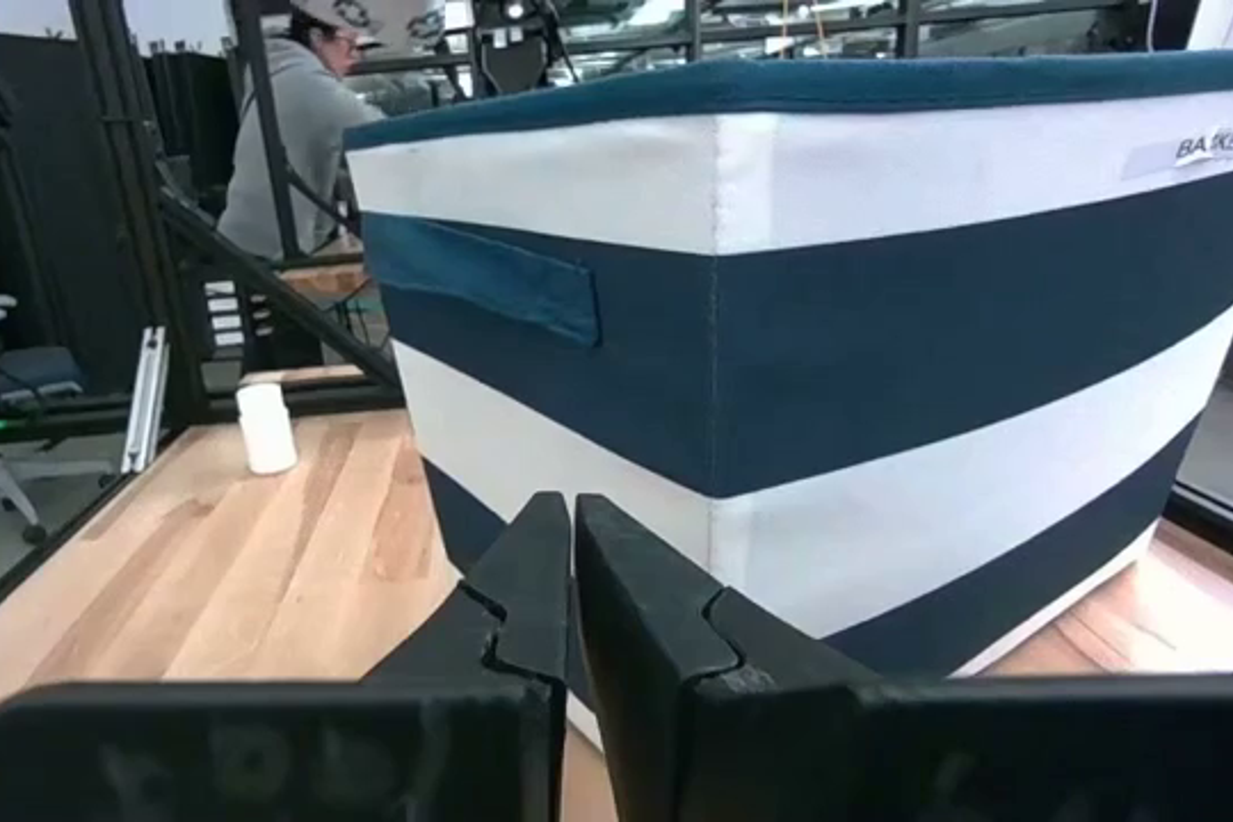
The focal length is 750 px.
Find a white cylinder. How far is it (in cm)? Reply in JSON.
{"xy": [268, 430], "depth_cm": 63.2}
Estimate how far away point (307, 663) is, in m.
0.392
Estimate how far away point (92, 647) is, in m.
0.420
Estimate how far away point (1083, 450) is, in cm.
28.1
